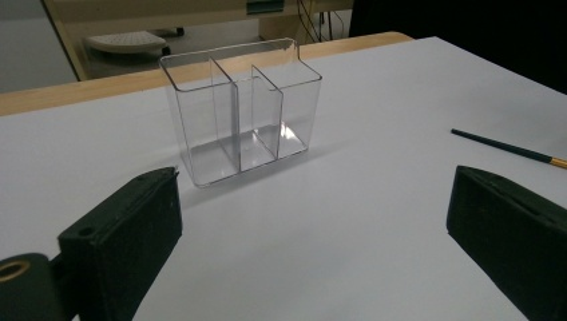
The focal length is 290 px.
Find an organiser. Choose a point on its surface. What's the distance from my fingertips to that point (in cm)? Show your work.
Where the fingertips would meet: pixel (308, 179), depth ≈ 11.4 cm
Organiser: pixel (242, 90), depth ≈ 22.2 cm
Forward = object depth - fingertip depth = 22.2 - 11.4 = 10.8 cm
Right of the fingertips ≈ -4.1 cm
Down from the fingertips ≈ -6.1 cm
Distance = √(forward² + right² + down²) = √(10.8² + (-4.1)² + (-6.1)²) = 13.1 cm
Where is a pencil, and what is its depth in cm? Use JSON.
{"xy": [518, 150], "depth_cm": 33.9}
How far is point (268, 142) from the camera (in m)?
0.28
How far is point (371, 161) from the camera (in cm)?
31.2
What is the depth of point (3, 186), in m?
0.25
